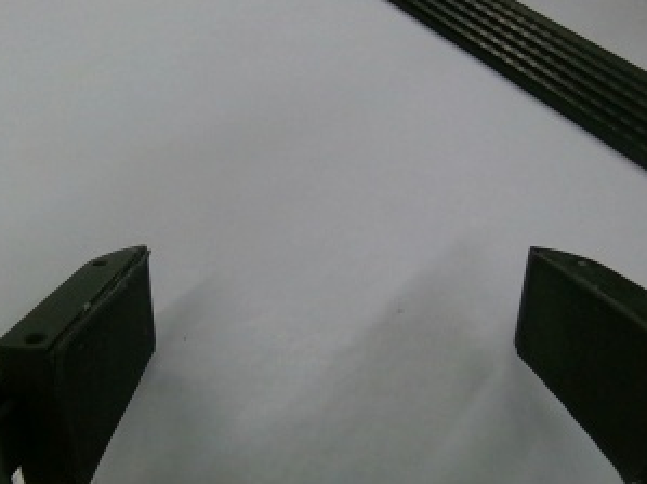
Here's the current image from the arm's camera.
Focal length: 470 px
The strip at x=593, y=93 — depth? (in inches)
6.0
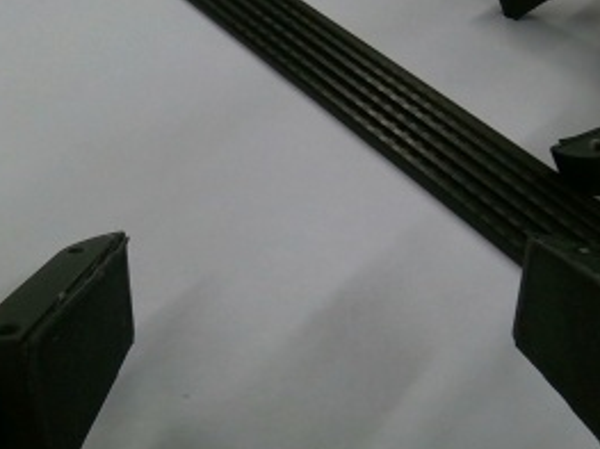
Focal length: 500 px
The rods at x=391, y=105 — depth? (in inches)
6.2
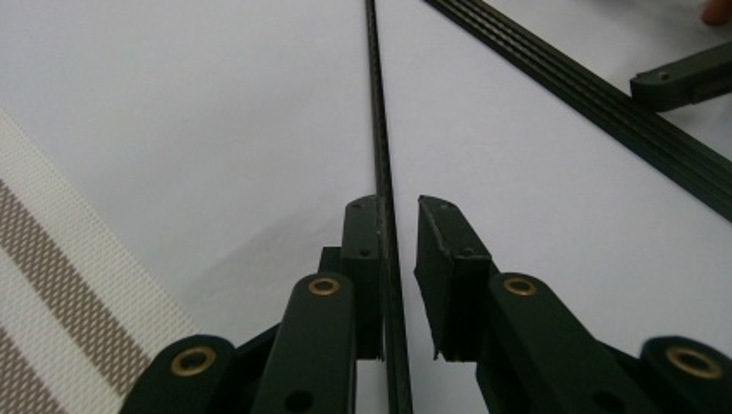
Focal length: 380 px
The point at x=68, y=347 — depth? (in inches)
4.3
